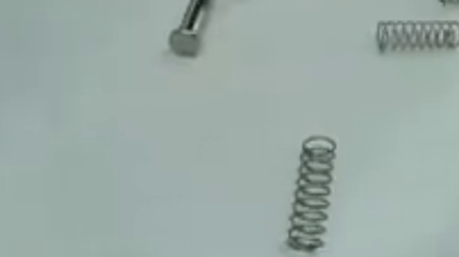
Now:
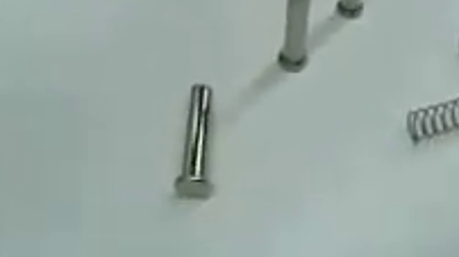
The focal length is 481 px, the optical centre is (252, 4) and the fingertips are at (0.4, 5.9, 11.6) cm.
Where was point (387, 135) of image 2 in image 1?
[358, 40]
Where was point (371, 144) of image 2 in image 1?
[343, 46]
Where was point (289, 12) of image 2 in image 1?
out of view
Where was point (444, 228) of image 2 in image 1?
[395, 121]
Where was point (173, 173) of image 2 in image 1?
[170, 30]
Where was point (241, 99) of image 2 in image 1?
out of view
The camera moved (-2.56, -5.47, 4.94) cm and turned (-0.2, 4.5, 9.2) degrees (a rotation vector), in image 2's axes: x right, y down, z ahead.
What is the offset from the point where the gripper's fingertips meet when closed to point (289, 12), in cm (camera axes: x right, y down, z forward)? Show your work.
In image 1: out of view, so can't triangulate
Depth ≈ 23.7 cm
Right of the camera = (x - centre x) * depth / focal length = (289 - 252) * 23.7 / 481 = 1.8 cm
Down from the camera = (y - centre y) * depth / focal length = (12 - 4) * 23.7 / 481 = 0.4 cm
From the fingertips = (right, down, depth) - fingertips = (1.8, 0.4, 23.7) - (0.4, 5.9, 11.6) = (1.4, -5.5, 12.1) cm
Is that point where the fingertips would close? no
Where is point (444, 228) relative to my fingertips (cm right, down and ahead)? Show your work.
In image 1: (395, 121)
Lens distortion: too large to triangulate
Depth ≈ 19.1 cm
Right of the camera ≈ 8.8 cm
Down from the camera ≈ 10.3 cm
From the fingertips = (right, down, depth) - fingertips = (8.8, 10.3, 19.1) - (0.4, 5.9, 11.6) = (8.4, 4.4, 7.5) cm
Is that point where the fingertips would close? no
